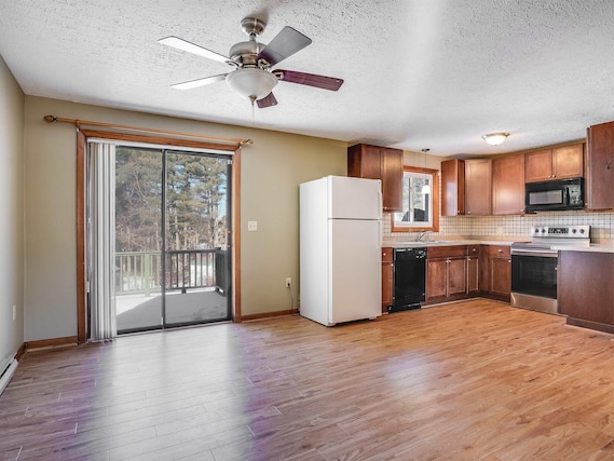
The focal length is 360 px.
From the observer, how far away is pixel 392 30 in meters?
2.21

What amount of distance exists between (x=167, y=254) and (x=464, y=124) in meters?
3.94

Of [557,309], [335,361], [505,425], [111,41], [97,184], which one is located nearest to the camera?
[505,425]

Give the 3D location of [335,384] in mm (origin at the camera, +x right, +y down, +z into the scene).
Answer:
(205, 1121, 2608)

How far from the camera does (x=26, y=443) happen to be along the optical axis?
193 cm

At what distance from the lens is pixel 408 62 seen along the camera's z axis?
2.63 m

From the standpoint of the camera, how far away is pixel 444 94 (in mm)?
3233

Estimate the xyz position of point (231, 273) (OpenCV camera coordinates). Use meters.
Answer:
(-0.92, 0.52, 4.40)

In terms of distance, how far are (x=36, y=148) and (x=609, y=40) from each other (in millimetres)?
4632

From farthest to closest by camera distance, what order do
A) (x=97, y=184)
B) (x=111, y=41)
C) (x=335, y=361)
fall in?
(x=97, y=184) > (x=335, y=361) > (x=111, y=41)

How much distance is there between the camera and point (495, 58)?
255 centimetres

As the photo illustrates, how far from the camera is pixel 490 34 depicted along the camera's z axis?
222 centimetres

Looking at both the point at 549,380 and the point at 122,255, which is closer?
the point at 549,380

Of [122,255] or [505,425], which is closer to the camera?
[505,425]

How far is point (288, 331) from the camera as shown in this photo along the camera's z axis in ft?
13.0

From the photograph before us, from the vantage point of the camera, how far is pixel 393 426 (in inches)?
80.3

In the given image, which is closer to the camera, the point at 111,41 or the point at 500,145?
the point at 111,41

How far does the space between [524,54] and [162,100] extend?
310 cm

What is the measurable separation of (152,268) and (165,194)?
1.53m

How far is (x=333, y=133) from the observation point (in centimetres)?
470

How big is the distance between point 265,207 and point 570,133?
4.01 meters

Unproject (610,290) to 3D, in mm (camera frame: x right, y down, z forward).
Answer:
(3223, 641, 3742)

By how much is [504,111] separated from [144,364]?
13.9 ft
